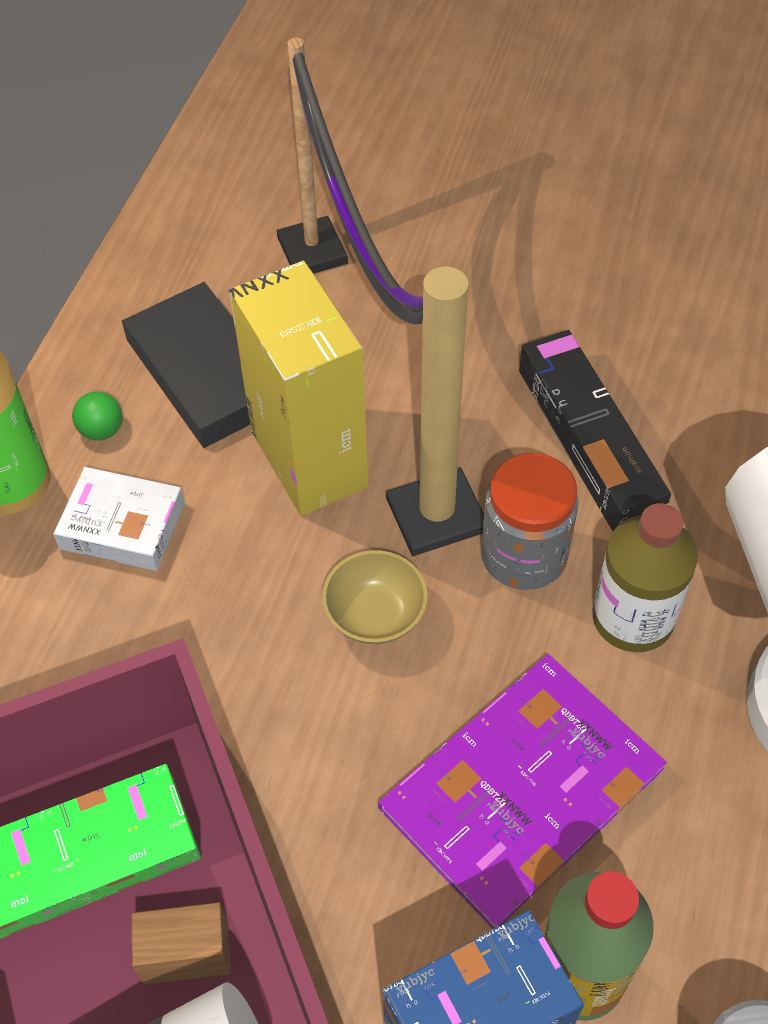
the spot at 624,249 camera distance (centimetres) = 130
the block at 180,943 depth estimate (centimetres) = 89
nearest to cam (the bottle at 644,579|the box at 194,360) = bottle
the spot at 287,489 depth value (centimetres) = 114
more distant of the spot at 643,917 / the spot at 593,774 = spot at 593,774
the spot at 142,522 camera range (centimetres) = 110
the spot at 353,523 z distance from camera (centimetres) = 113
